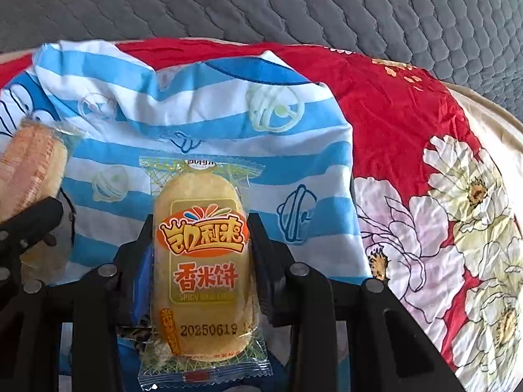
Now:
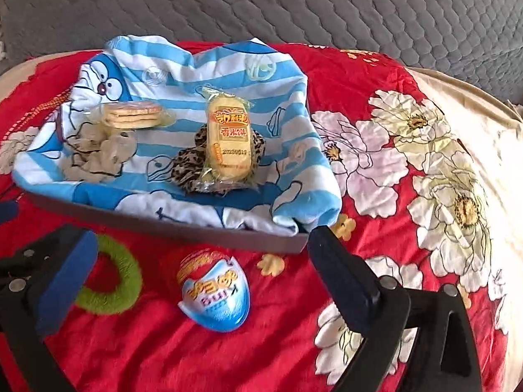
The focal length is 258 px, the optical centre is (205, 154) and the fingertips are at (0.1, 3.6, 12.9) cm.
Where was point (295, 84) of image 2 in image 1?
[335, 142]
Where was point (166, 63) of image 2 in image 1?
[111, 90]
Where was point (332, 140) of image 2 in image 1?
[378, 241]
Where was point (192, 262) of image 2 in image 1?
out of view
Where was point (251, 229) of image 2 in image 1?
out of view
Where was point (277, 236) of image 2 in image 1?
out of view
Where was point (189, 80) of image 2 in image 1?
[149, 122]
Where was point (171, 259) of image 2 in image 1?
out of view
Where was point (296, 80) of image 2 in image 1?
[335, 134]
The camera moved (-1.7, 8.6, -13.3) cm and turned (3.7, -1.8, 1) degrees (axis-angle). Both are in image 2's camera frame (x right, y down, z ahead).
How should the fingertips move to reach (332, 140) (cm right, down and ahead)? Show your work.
In image 1: (378, 241)
Lens distortion: too large to triangulate
Depth ≈ 27.2 cm
Right of the camera ≈ 14.8 cm
Down from the camera ≈ -1.7 cm
From the fingertips = (right, down, depth) - fingertips = (14.8, -1.7, 27.2) - (0.1, 3.6, 12.9) = (14.7, -5.3, 14.3) cm
Between the fingers? no
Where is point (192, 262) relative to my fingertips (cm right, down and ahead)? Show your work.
In image 1: out of view, so can't triangulate
Depth ≈ 16.7 cm
Right of the camera ≈ -0.9 cm
Down from the camera ≈ 7.4 cm
From the fingertips = (right, down, depth) - fingertips = (-0.9, 7.4, 16.7) - (0.1, 3.6, 12.9) = (-1.0, 3.8, 3.8) cm
Between the fingers? no
